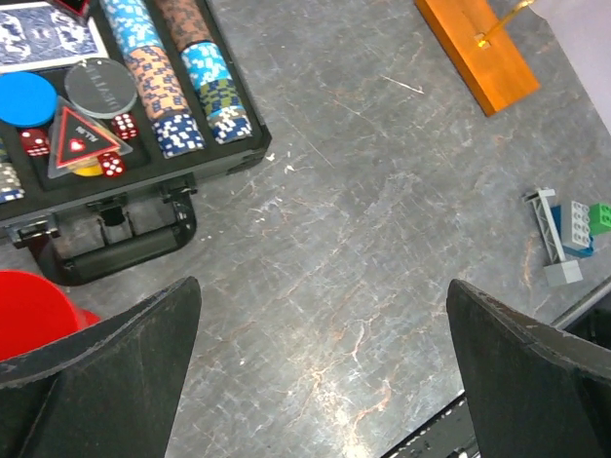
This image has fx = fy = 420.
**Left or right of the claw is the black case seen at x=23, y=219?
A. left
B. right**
A

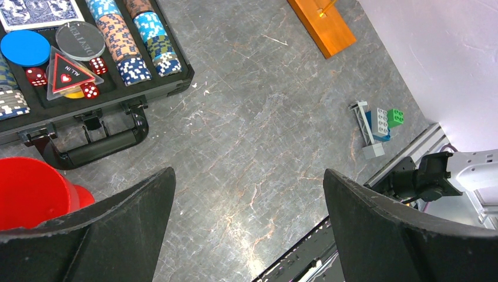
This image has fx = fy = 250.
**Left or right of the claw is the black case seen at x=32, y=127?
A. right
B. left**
B

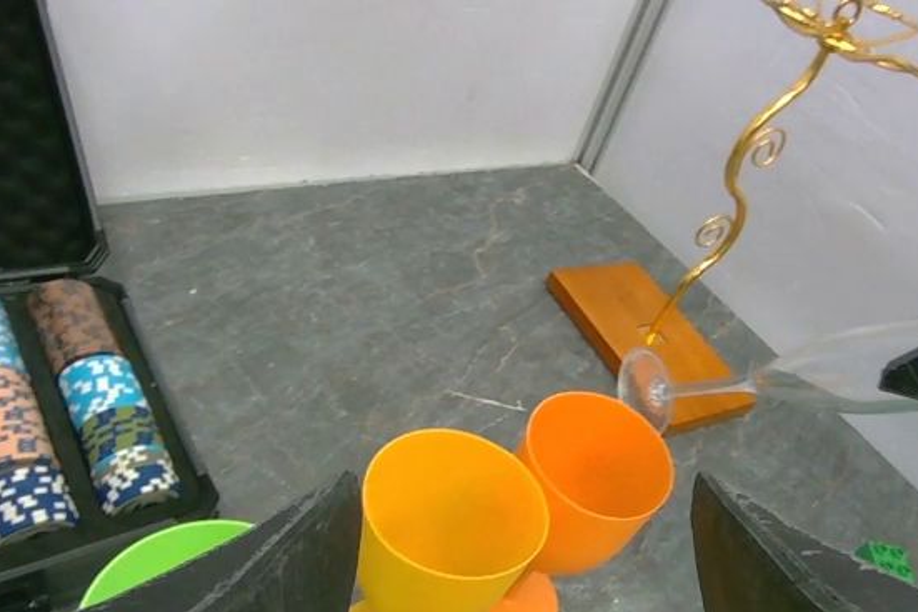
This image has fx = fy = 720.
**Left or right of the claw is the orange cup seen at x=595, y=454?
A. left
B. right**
B

